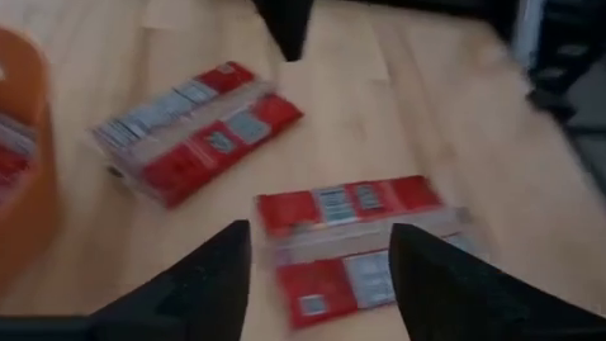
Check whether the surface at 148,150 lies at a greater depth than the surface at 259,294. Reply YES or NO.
YES
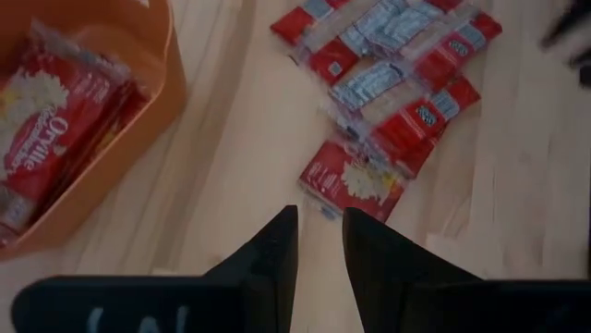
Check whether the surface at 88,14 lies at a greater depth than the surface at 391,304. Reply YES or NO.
YES
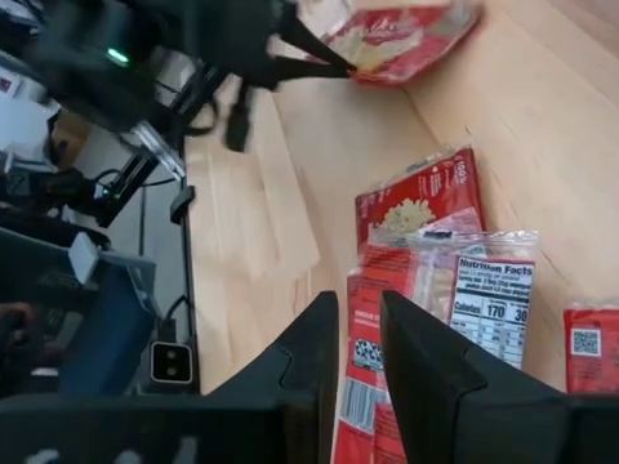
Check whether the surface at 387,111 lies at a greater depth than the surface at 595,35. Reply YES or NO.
YES
